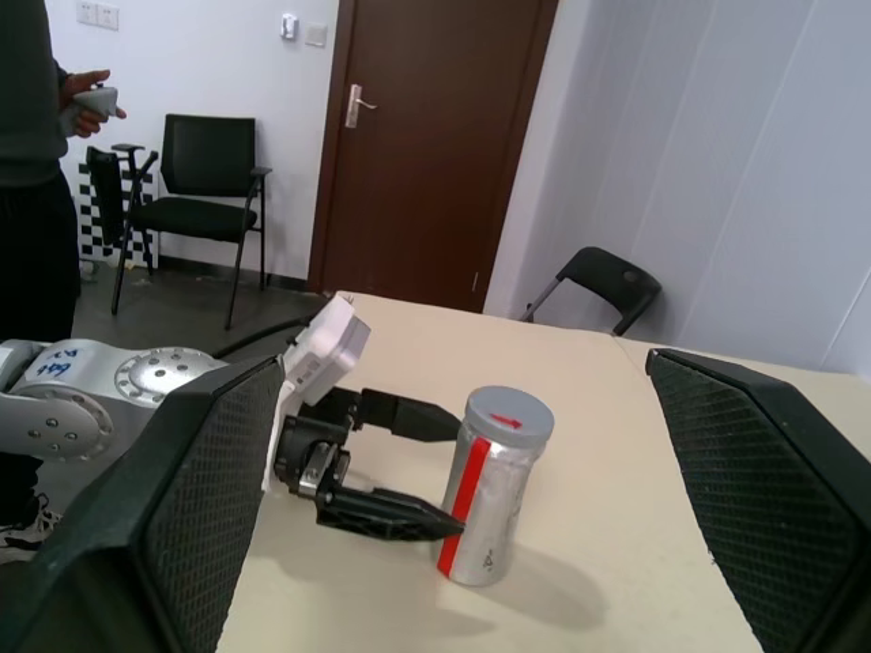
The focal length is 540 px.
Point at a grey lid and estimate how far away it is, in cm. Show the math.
Pixel: (506, 415)
Edge pixels: (467, 402), (552, 431)
Size in pixels = sqrt((552 - 467)^2 + (431 - 402)^2) = 90 px
Actual size ≈ 5.0 cm
Depth = focal length * actual size / size in pixels = 540 * 5.0 / 90 = 30.0 cm
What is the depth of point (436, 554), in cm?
34.3
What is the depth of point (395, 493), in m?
0.301
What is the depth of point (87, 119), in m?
0.912
